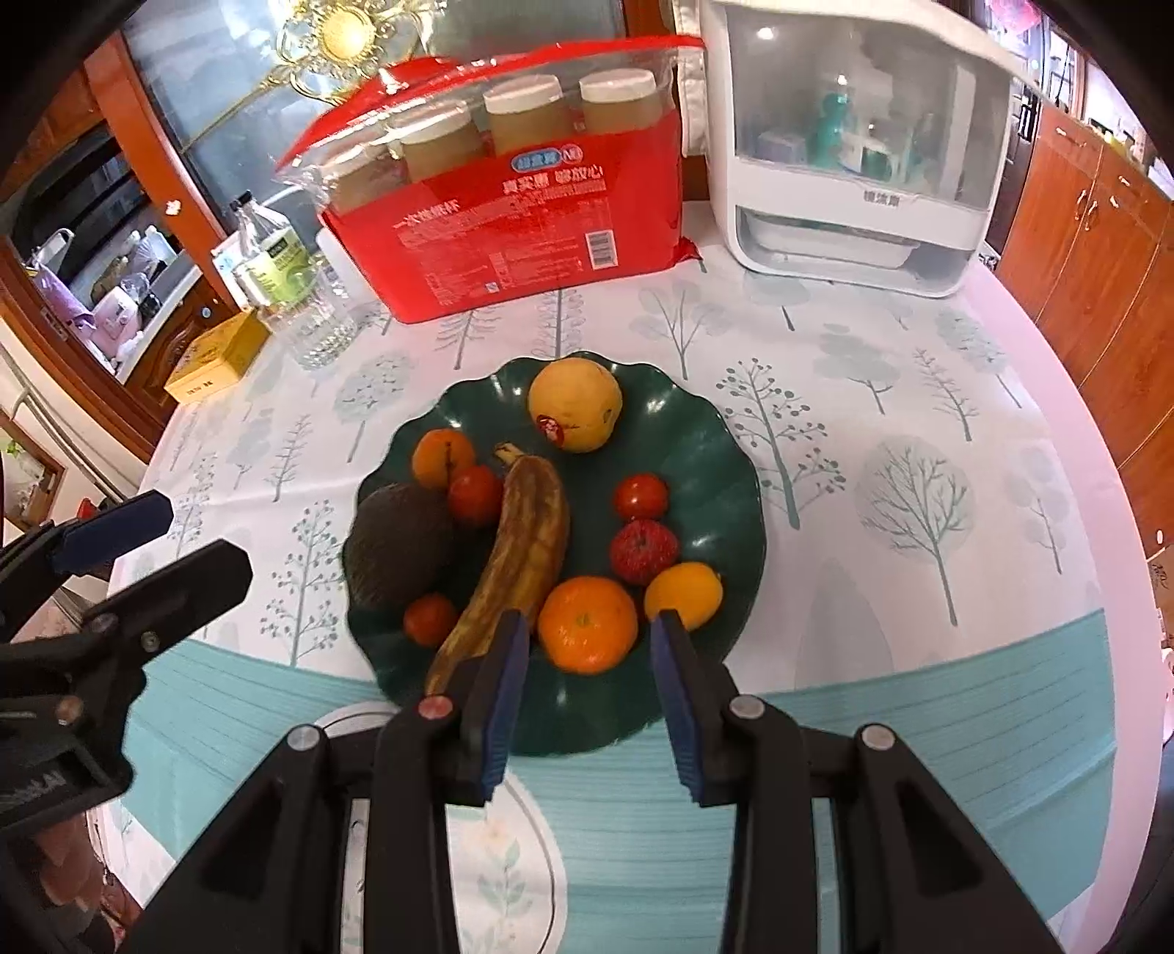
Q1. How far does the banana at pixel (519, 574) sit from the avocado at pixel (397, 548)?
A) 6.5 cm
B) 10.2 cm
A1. A

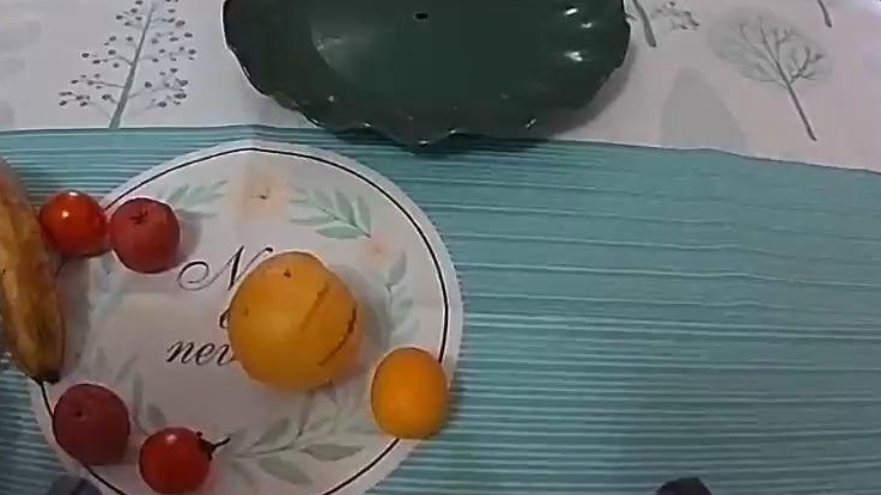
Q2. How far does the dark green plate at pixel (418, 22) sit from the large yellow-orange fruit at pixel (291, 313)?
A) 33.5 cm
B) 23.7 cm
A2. B

